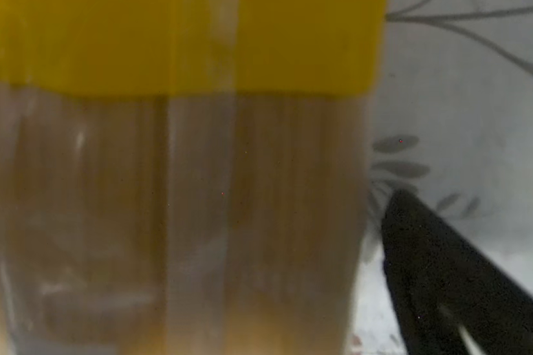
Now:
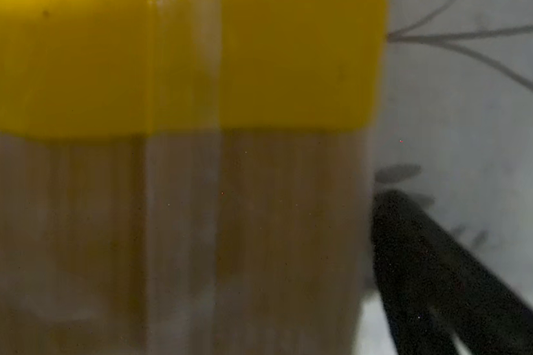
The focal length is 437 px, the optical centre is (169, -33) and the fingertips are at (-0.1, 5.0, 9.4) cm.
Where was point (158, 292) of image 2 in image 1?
[177, 236]
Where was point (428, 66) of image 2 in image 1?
[426, 44]
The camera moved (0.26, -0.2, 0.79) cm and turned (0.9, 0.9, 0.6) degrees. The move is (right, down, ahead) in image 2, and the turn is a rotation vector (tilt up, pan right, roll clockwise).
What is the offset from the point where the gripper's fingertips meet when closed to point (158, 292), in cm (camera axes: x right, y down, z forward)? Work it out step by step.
Same point in image 1: (177, 236)
Lens distortion: small
Without the rotation = (177, 236) rotated by (-0.9, -0.9, -0.6) degrees = (173, 245)
Parallax in y = 245 - 292 = -47 px
Pixels from centre = 245 - (-33) = 278 px
Depth = (focal length * move down - pixels from centre * move ahead) / parallax = (437 * (-0.2) - 278 * 0.79) / (-47) = (-87.4 - 219.62) / (-47) = -307.02 / (-47) = 6.5 cm
Right of the camera ≈ -0.1 cm
Down from the camera ≈ 4.6 cm
Offset = (right, down, depth) - fingertips = (-0.1, 4.6, 6.5) - (-0.1, 5.0, 9.4) = (0.0, -0.4, -2.9) cm
Between the fingers? maybe
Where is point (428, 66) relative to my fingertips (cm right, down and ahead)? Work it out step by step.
Same point in image 1: (426, 44)
Lens distortion: small
Without the rotation = (426, 44) rotated by (-0.9, -0.9, -0.6) degrees = (418, 48)
Parallax in y = 48 - 66 = -18 px
Pixels from centre = 48 - (-33) = 81 px
Depth = (focal length * move down - pixels from centre * move ahead) / parallax = (437 * (-0.2) - 81 * 0.79) / (-18) = (-87.4 - 63.99) / (-18) = -151.39 / (-18) = 8.4 cm
Right of the camera = (x - centre x) * depth / focal length = (428 - 169) * 8.4 / 437 = 5.0 cm
Down from the camera = (y - centre y) * depth / focal length = (66 - (-33)) * 8.4 / 437 = 1.9 cm
Offset = (right, down, depth) - fingertips = (5.0, 1.9, 8.4) - (-0.1, 5.0, 9.4) = (5.1, -3.1, -1.0) cm
Between the fingers? no
